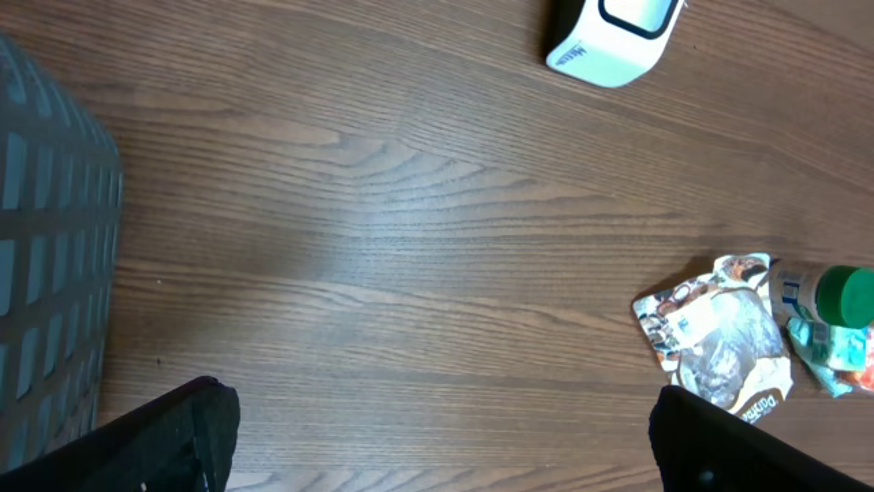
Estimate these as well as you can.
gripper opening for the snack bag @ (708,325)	11.9 cm
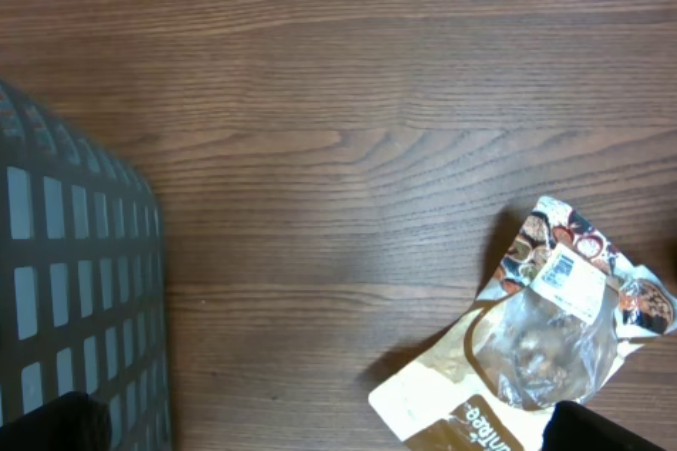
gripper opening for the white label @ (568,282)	4.8 cm
